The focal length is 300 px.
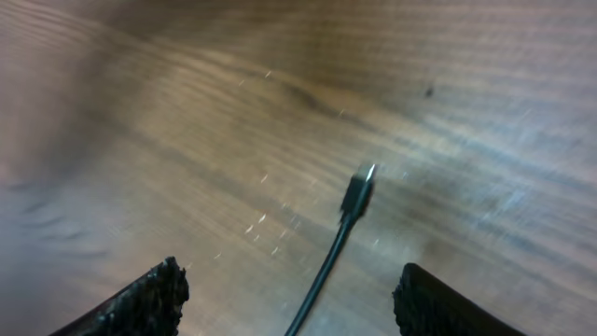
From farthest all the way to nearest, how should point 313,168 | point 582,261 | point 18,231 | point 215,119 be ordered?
point 18,231 > point 215,119 > point 313,168 > point 582,261

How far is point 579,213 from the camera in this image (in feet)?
0.402

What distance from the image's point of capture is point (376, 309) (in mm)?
147

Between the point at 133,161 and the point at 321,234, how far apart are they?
15.6 centimetres

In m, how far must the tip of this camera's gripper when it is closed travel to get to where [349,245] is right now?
0.068

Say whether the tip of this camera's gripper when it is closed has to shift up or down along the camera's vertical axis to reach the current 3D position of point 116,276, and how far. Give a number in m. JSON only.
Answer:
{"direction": "down", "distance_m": 0.045}

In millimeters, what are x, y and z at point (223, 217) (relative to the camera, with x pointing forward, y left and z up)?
(189, 45, -32)

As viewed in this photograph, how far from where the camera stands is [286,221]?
0.564 ft

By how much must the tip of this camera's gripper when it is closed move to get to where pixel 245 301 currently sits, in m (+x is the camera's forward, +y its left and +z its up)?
(0.080, 0.029, -0.044)

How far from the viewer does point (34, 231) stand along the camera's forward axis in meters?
0.266

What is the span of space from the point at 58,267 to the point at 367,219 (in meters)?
0.255

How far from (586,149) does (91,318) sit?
0.178 metres

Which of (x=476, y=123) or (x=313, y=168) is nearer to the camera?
(x=476, y=123)

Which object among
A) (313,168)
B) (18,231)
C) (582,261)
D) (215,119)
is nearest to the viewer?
(582,261)

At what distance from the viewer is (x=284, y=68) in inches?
7.37

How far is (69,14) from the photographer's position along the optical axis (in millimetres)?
290

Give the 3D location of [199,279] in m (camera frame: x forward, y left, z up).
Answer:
(0.190, 0.061, -0.071)

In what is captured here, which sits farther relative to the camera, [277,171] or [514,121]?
[277,171]

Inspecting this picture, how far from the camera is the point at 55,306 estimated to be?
240 mm

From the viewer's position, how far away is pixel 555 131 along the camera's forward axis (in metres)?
0.130

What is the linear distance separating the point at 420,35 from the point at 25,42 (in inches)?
15.27

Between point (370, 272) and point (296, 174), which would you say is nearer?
point (370, 272)

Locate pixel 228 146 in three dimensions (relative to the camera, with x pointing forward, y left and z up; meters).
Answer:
(0.195, 0.044, 0.013)

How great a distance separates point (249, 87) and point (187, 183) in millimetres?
76

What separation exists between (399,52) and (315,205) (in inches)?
3.69

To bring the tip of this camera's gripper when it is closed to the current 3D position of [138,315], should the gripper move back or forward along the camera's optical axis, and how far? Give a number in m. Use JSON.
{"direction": "back", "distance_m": 0.029}

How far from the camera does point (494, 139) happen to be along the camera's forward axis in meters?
0.138
